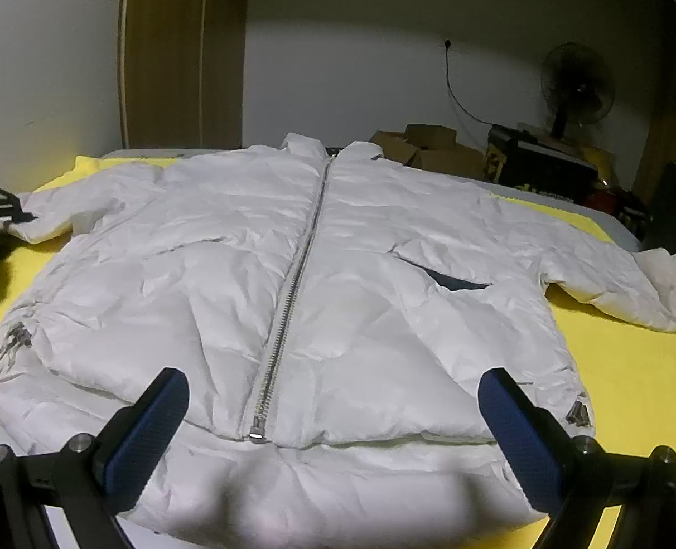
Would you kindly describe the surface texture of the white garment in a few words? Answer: Puffy, quilted and wrinkled
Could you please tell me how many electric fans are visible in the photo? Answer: There is one electric fan visible.
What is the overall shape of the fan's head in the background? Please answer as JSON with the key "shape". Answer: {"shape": "round"}
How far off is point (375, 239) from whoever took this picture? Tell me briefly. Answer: Approximately 0.366 m.
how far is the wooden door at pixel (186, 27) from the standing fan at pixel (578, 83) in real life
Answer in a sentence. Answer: My estimate is 1.790 m.
